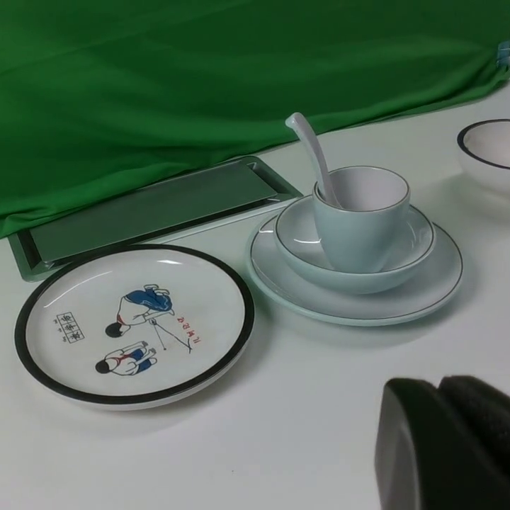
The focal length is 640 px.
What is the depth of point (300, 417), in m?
0.442
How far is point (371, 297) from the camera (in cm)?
51.6
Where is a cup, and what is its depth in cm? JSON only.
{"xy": [358, 225], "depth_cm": 49.0}
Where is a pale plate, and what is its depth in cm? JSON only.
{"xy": [134, 323], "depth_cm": 52.6}
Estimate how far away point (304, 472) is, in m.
0.408
